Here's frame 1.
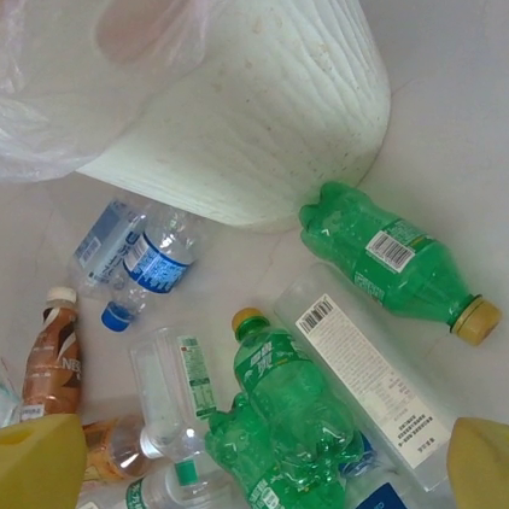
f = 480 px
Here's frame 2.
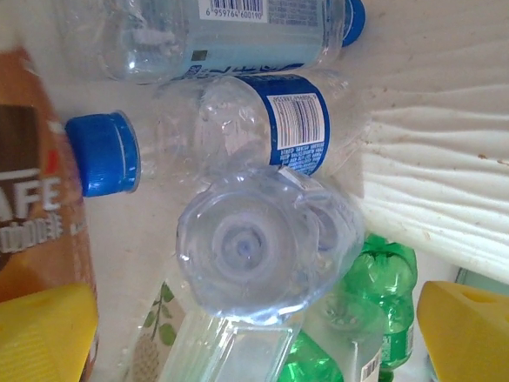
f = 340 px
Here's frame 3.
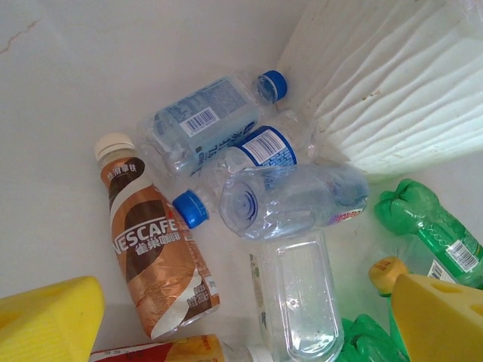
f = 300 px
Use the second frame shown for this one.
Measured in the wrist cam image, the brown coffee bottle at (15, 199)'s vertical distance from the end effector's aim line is 1 inch up.
